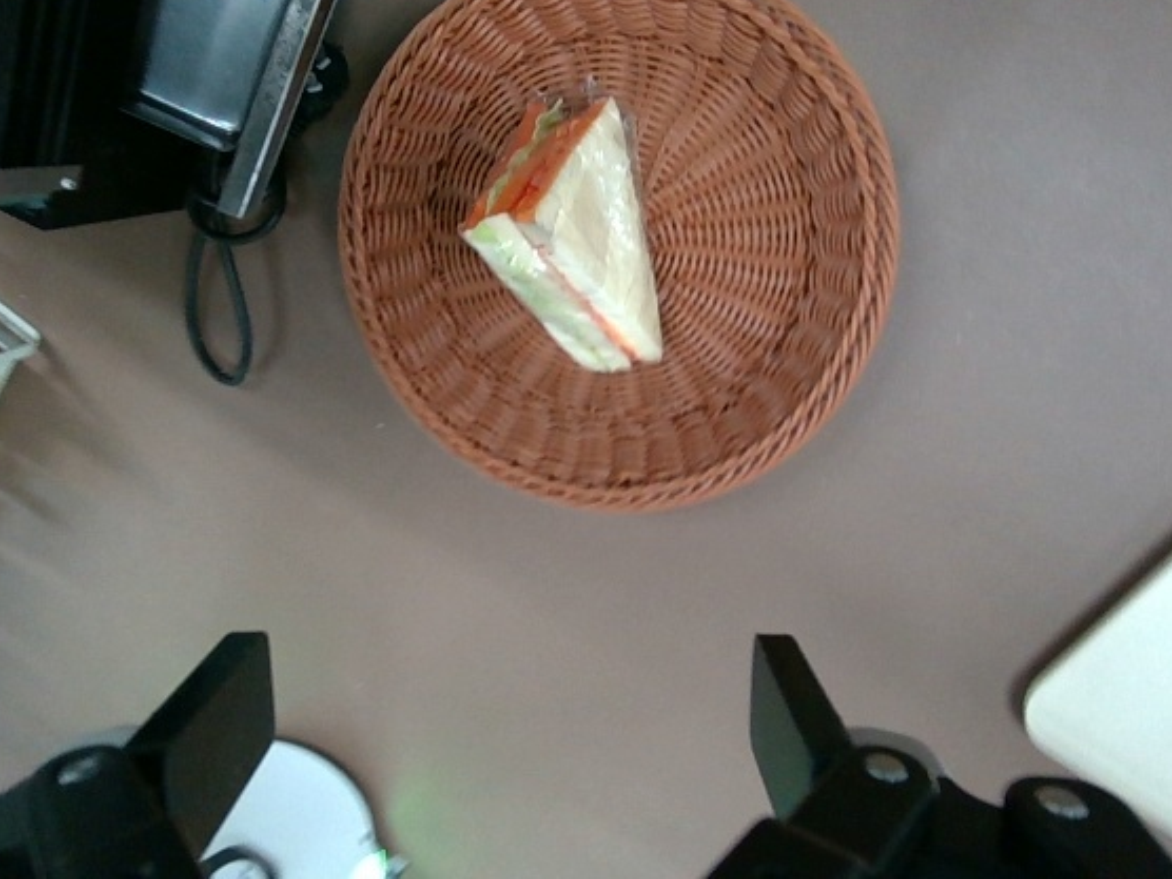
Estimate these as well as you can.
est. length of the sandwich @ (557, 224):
13.9 centimetres
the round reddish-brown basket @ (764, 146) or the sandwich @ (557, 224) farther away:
The round reddish-brown basket
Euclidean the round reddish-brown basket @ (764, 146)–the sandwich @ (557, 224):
14.3 centimetres
